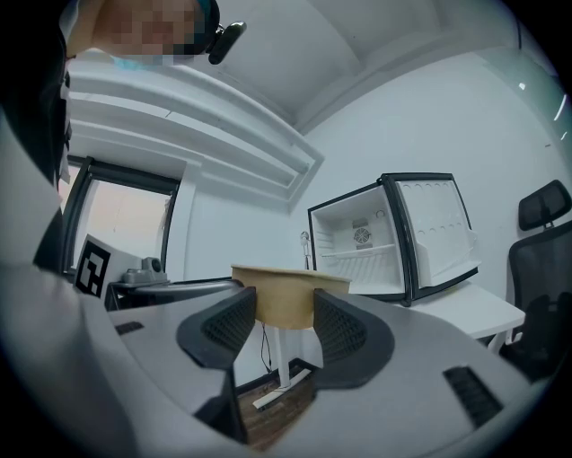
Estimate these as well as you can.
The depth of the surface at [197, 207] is 86.1 cm.
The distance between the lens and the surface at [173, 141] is 77.1 cm.
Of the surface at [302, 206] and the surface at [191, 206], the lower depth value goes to the surface at [191, 206].
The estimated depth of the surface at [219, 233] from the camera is 92.9 cm.
